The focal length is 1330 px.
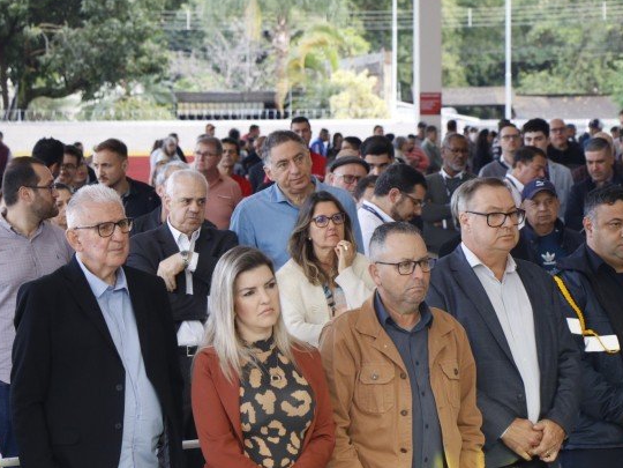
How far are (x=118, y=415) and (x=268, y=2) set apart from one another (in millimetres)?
49648

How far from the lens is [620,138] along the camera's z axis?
41.6ft

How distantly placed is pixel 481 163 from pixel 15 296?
53.7 ft

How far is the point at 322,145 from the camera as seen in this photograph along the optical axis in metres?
27.5

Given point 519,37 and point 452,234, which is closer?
point 452,234

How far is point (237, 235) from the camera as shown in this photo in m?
7.05

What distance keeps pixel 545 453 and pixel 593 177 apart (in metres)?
5.87

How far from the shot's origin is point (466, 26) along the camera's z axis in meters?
62.4

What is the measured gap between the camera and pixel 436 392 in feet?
16.6

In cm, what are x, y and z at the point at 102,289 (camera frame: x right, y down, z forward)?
(-80, 21, 508)

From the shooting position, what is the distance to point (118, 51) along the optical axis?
41523mm

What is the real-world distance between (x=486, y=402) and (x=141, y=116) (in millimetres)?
40473

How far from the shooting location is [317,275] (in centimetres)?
623

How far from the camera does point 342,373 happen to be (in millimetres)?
5021

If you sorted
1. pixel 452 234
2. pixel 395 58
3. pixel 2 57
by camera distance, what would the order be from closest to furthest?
pixel 452 234 → pixel 2 57 → pixel 395 58

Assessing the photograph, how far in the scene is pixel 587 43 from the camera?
63.6m

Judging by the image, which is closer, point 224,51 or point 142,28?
point 142,28

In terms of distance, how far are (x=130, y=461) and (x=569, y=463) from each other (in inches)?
77.6

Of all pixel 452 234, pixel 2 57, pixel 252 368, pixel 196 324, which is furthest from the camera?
pixel 2 57

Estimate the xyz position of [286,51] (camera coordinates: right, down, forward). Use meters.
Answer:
(-1.00, -7.33, 53.57)

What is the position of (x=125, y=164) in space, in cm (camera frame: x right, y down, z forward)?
(-135, -50, 965)

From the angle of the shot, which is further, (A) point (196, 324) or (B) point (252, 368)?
(A) point (196, 324)

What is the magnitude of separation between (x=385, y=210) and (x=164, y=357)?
285 cm
